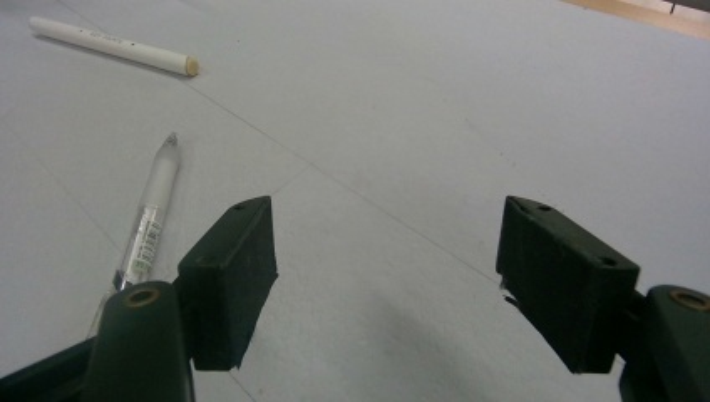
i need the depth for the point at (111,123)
8.4 inches
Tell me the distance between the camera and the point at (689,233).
6.8 inches
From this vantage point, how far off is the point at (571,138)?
8.4 inches
